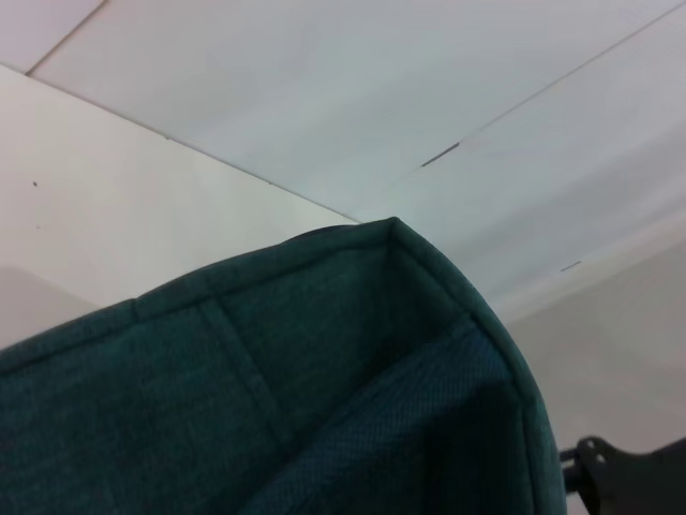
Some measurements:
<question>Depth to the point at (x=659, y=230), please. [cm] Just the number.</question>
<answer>130.6</answer>
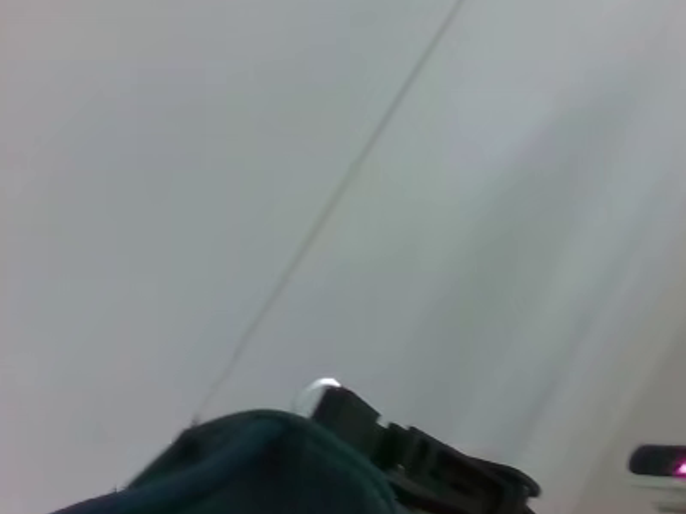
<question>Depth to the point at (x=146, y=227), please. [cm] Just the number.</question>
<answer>60.2</answer>
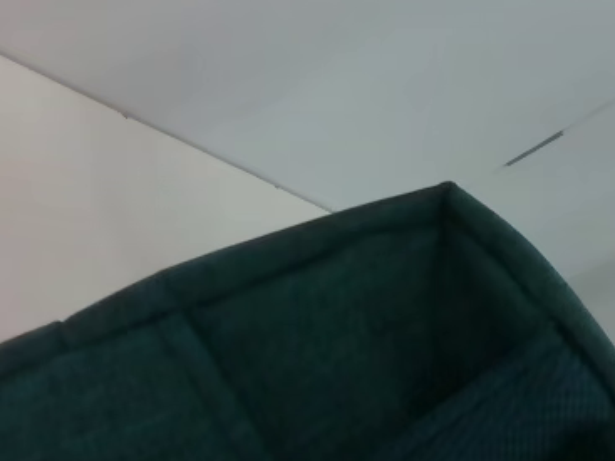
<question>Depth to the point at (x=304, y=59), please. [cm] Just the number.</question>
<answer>49.6</answer>
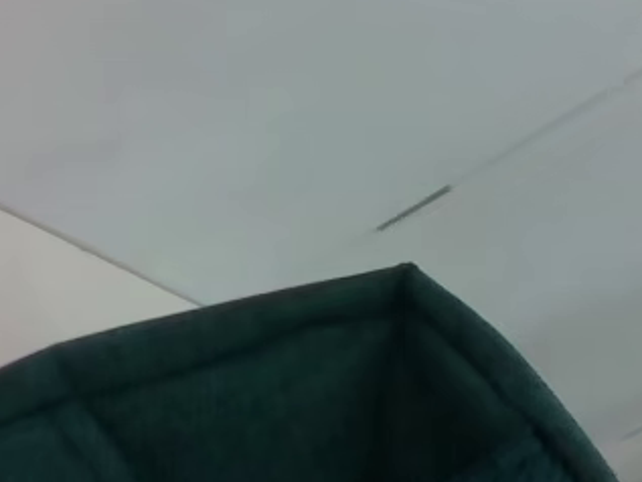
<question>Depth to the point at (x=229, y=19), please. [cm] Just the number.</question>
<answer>46.5</answer>
